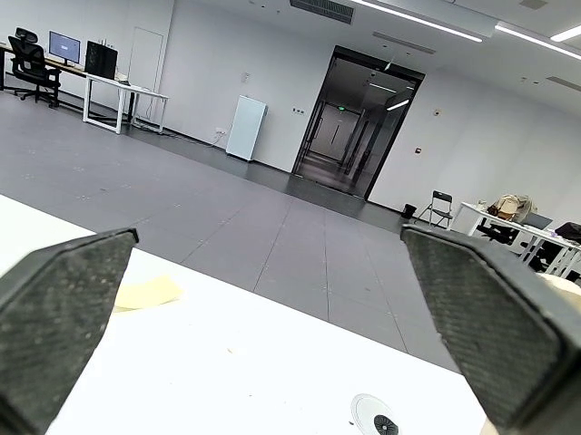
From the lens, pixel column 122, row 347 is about 11.5 in away.
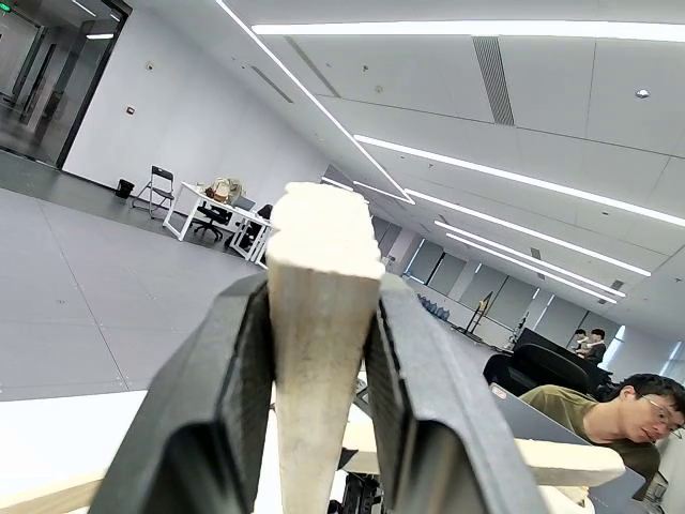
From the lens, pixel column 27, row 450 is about 14.3 in away.
